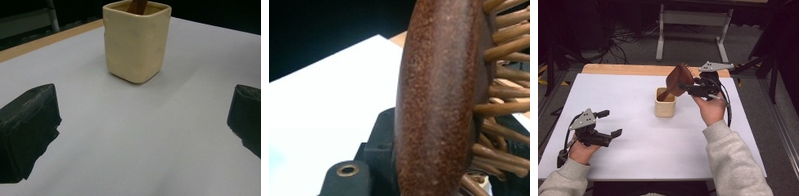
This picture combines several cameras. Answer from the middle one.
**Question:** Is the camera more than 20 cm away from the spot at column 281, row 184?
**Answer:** Yep

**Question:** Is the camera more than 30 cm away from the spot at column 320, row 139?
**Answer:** Yep

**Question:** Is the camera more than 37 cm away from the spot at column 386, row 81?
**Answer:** Yep

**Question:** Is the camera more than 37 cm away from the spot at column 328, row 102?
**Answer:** Yep

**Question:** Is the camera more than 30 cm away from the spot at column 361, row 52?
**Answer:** Yep

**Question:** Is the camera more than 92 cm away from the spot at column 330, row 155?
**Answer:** Nope

